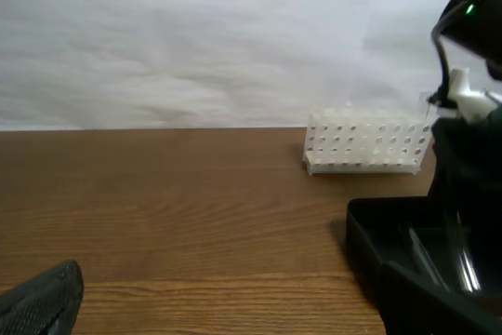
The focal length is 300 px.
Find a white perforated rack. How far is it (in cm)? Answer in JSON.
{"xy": [360, 140], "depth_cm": 45.7}
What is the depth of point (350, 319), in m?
0.271
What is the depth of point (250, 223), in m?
0.382
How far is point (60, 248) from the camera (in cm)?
34.3
